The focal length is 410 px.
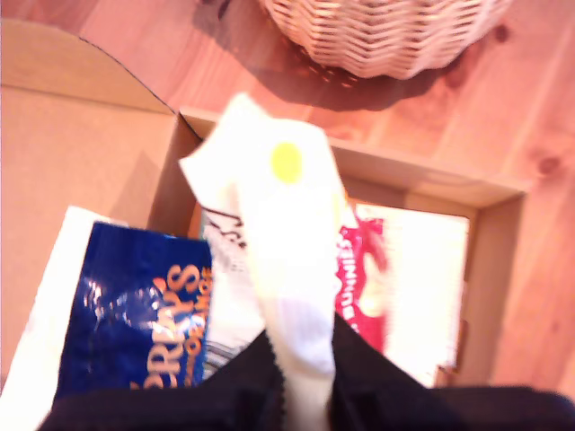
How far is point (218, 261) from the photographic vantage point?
0.716ft

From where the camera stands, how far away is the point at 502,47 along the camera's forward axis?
0.971 feet

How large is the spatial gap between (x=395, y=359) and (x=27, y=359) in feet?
0.680

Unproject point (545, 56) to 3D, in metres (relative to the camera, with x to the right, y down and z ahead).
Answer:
(0.182, -0.119, 0.294)

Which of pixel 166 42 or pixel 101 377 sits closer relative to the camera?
pixel 101 377

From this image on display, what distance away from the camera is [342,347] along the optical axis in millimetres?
95

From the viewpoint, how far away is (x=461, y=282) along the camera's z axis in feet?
0.899

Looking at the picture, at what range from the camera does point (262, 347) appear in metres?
0.096

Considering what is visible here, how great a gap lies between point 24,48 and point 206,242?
5.11 inches

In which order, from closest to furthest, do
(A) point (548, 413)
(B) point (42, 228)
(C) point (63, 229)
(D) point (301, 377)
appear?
(A) point (548, 413) → (D) point (301, 377) → (C) point (63, 229) → (B) point (42, 228)

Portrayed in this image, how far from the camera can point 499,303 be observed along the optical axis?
222 millimetres

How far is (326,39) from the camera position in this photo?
0.236 m

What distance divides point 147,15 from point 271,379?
31.2 cm

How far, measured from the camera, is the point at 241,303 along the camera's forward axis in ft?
0.710

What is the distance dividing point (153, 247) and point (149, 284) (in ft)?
0.059

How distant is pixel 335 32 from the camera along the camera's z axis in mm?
228

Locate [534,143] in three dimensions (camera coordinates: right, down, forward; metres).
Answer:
(0.169, -0.054, 0.287)

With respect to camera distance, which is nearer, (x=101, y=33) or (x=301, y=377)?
(x=301, y=377)

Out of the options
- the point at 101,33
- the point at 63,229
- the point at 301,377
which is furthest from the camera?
the point at 101,33

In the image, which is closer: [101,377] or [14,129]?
[101,377]

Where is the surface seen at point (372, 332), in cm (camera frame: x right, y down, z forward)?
(5.2, 7.4, 26.8)

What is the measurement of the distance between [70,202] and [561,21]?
14.03 inches

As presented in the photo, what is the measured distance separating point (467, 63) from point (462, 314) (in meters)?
0.179
